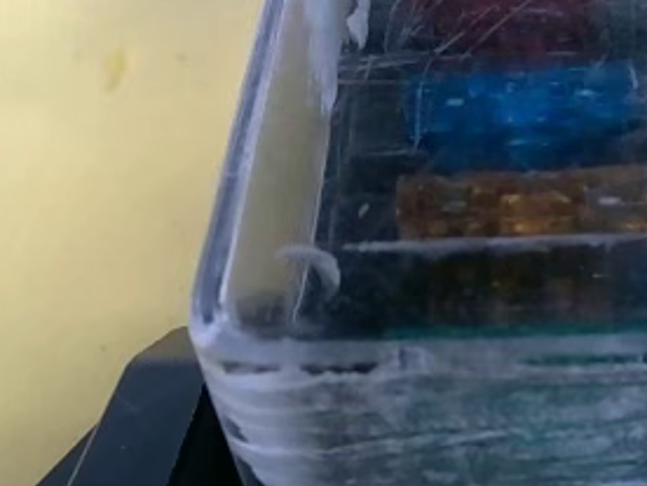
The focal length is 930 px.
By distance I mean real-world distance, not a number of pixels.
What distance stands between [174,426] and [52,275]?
6.7 cm

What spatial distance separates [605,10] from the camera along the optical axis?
71 millimetres

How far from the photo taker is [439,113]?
0.213ft

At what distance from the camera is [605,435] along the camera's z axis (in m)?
0.05

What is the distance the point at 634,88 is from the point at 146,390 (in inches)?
1.67

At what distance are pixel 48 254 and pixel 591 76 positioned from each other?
89 mm

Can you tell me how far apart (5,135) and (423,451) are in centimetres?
11.9

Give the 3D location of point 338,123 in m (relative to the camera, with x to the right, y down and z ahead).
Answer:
(0.001, -0.008, 0.065)

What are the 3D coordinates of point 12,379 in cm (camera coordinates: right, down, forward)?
(-3.7, 1.7, 11.7)

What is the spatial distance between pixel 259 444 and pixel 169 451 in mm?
12

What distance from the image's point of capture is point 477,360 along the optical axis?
50 millimetres

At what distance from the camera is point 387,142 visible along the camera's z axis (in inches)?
2.49

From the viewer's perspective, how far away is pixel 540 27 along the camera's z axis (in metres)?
0.07

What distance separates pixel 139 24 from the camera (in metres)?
0.17

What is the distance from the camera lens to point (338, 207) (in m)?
0.06

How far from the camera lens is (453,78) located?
0.07 metres

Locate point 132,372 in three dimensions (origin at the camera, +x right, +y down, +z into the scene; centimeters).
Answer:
(-1.5, 1.0, 7.4)
